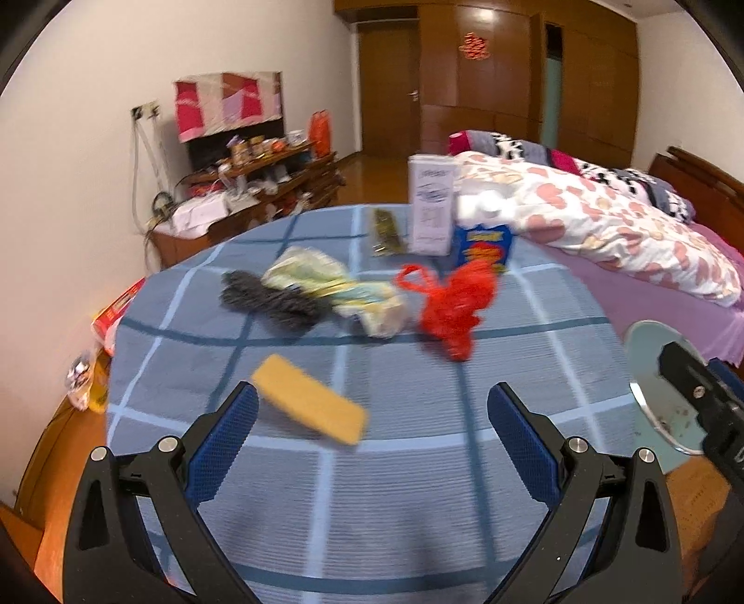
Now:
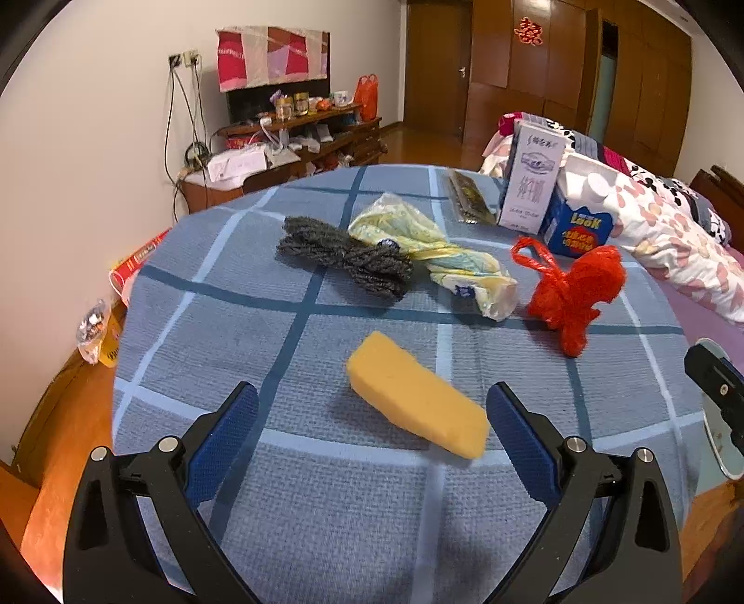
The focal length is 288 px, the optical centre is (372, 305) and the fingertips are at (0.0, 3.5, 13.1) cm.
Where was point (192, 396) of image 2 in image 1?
[163, 411]
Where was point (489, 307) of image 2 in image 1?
[376, 327]
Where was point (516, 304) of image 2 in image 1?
[407, 322]
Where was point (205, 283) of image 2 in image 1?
[169, 329]
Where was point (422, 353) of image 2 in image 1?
[322, 369]
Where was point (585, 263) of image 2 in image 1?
[456, 279]
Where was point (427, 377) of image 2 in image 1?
[308, 383]
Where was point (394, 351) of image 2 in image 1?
[283, 366]
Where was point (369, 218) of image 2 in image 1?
[279, 269]
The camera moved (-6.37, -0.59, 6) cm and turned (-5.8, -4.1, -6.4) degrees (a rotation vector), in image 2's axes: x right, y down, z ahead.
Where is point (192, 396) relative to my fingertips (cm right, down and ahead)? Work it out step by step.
In image 1: (163, 411)
Lens distortion: too large to triangulate
Depth ~ 15.3 cm
Right of the camera ~ -11.7 cm
Down from the camera ~ 5.9 cm
Offset = (right, down, depth) - fingertips = (-11.7, 5.9, 15.3) - (0.0, 3.5, 13.1) = (-11.7, 2.4, 2.2) cm
Would the fingertips close on that exact spot? no
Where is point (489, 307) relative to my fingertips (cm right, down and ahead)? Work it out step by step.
In image 1: (376, 327)
Lens distortion: too large to triangulate
Depth ~ 19.3 cm
Right of the camera ~ 8.4 cm
Down from the camera ~ 0.1 cm
Offset = (right, down, depth) - fingertips = (8.4, 0.1, 19.3) - (0.0, 3.5, 13.1) = (8.4, -3.4, 6.2) cm
Would the fingertips close on that exact spot? no
